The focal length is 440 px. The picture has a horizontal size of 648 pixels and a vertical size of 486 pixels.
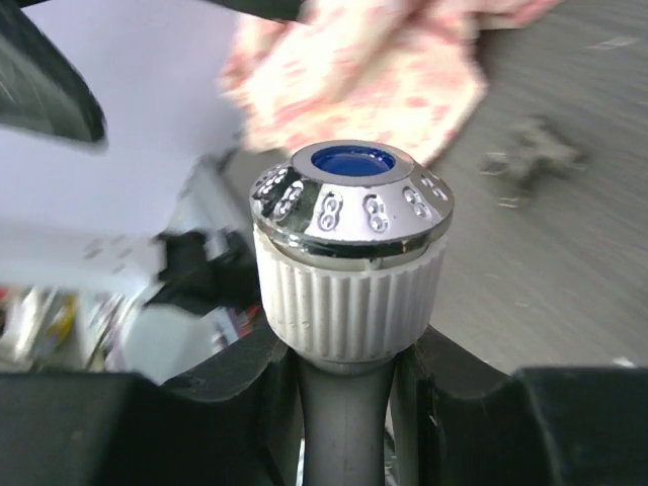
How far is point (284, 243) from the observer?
8.0cm

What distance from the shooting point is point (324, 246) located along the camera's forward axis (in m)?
0.076

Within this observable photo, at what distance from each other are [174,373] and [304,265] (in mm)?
713

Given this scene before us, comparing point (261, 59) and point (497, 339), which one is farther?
point (261, 59)

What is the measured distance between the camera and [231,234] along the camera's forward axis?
25.72 inches

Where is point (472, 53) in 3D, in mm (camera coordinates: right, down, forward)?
(144, -184, 415)

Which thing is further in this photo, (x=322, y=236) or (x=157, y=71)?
(x=157, y=71)

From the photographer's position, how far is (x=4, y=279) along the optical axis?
15.80 inches

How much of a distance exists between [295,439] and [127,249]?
1.380 feet

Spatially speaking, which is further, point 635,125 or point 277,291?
point 635,125

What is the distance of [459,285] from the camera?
0.381m

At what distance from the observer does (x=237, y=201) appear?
68.6 centimetres

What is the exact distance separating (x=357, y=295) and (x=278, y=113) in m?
0.477

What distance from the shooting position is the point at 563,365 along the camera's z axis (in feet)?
1.049

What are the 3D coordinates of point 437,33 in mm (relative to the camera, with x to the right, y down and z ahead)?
(116, -212, 438)

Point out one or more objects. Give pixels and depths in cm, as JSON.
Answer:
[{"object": "pink-patterned cloth", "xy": [377, 71], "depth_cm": 49.1}, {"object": "white plastic tap", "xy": [351, 253], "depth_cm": 7.5}]

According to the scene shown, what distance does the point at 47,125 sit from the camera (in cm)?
10.6

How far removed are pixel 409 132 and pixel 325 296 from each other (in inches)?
15.62
